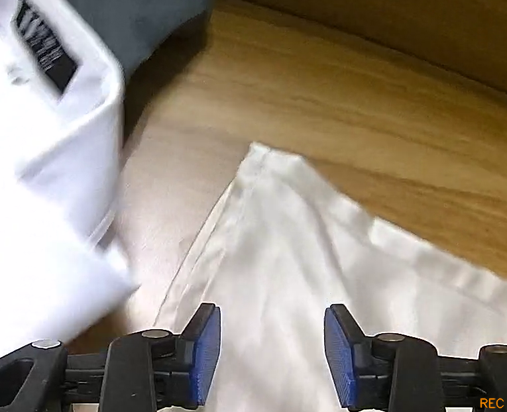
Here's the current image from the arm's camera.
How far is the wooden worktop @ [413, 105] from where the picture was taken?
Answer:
About 0.286 m
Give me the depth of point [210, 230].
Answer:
About 0.224 m
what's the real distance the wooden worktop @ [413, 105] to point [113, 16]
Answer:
About 0.181 m
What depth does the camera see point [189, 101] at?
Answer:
About 0.255 m
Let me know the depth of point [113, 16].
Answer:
About 0.214 m
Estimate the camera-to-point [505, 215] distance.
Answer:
About 0.263 m
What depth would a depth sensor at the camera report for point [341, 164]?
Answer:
About 0.256 m
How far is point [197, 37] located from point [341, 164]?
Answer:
About 0.111 m
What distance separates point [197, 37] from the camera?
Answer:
About 0.276 m
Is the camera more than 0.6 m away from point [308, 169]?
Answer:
No
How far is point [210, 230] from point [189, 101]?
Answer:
About 0.074 m
